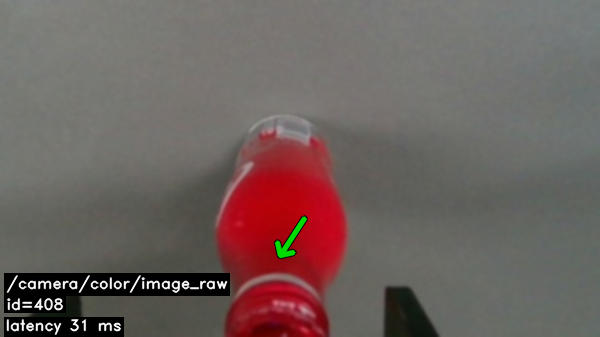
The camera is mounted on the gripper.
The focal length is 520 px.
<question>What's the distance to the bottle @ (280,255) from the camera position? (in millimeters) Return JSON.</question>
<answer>{"value_mm": 153}</answer>
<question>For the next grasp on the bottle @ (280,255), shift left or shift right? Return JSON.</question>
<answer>{"value": "right"}</answer>
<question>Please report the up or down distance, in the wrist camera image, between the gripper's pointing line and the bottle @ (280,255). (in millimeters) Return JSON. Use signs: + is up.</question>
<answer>{"up_mm": 13}</answer>
